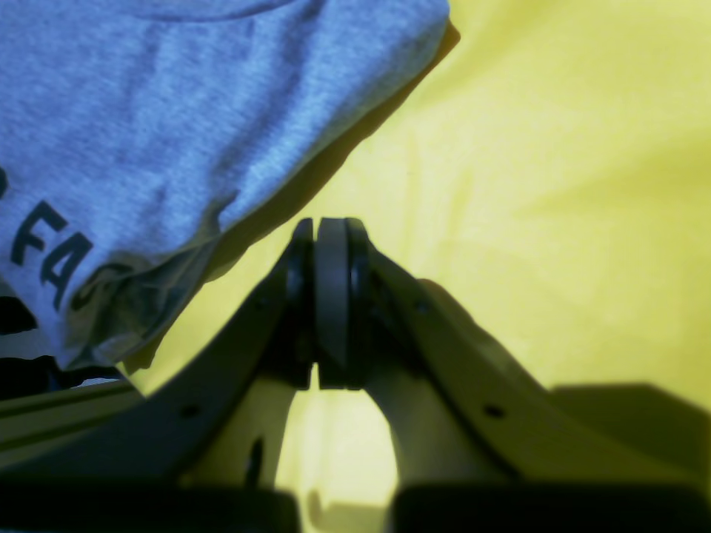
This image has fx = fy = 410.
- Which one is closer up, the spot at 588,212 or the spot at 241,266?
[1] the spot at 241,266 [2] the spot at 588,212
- 2
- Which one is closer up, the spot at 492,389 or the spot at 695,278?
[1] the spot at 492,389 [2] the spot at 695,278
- 1
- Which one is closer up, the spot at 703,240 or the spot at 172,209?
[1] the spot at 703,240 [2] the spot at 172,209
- 1
